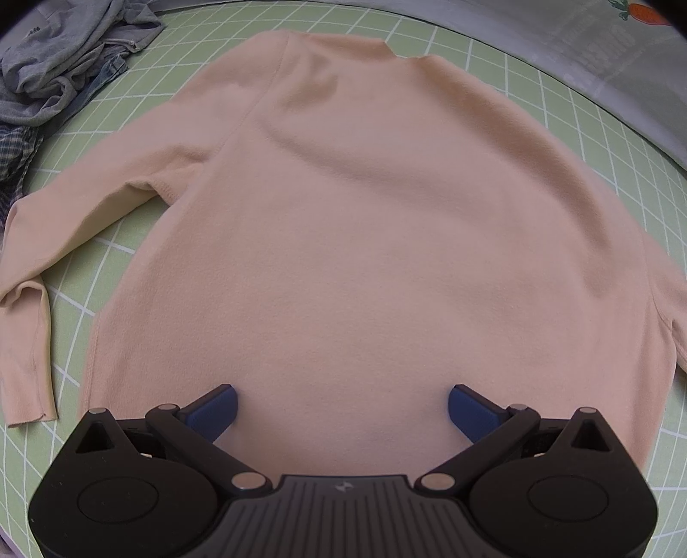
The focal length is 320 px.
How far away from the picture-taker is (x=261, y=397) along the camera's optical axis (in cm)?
15.2

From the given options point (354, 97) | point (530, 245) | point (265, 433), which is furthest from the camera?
point (354, 97)

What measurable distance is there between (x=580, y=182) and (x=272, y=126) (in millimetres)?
233

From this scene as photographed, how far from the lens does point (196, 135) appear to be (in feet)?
0.63

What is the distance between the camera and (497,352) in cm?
15.6

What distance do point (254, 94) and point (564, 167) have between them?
0.25m

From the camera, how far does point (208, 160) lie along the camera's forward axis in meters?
0.19

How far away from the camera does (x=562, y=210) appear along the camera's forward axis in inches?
6.92

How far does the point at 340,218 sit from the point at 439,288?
0.07m

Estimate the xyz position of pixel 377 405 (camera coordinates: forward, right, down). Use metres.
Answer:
(0.150, 0.015, 0.046)

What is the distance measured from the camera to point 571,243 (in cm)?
17.1

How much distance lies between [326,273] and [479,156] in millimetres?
131

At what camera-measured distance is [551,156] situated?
0.596ft

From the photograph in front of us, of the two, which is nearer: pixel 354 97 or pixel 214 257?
pixel 214 257

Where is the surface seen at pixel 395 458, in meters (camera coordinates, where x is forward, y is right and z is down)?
(0.145, 0.024, 0.073)

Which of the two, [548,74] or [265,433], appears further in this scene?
[548,74]

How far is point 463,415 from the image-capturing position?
122mm

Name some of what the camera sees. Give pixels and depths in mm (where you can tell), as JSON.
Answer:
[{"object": "grey sheet", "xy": [601, 51]}, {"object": "crumpled grey garment", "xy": [64, 56]}, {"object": "green mat", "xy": [507, 64], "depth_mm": 222}]
